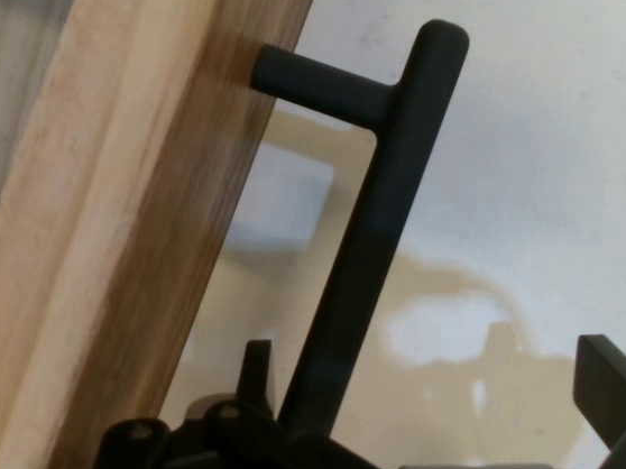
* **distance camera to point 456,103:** 10.3 inches
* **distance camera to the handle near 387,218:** 6.7 inches
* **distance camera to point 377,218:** 6.7 inches
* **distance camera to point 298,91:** 7.1 inches
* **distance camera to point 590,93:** 10.2 inches
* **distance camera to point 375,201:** 6.7 inches
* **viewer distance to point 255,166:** 10.4 inches
